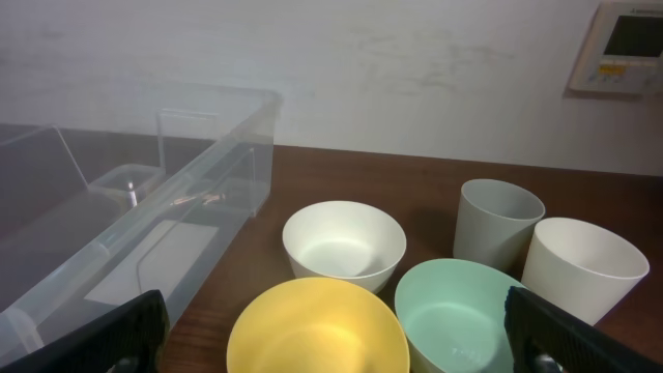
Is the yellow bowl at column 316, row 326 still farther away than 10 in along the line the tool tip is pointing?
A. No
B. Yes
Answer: A
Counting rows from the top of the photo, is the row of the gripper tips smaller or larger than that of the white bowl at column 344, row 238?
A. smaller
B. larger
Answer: B
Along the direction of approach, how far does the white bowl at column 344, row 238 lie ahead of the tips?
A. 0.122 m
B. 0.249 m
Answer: B
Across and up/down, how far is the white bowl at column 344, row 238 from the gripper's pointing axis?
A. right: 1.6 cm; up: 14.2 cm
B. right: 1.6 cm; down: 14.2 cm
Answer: B
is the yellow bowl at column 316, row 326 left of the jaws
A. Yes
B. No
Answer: A
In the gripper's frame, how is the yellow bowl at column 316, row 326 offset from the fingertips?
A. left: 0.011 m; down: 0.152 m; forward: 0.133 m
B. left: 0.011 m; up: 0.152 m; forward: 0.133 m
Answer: A
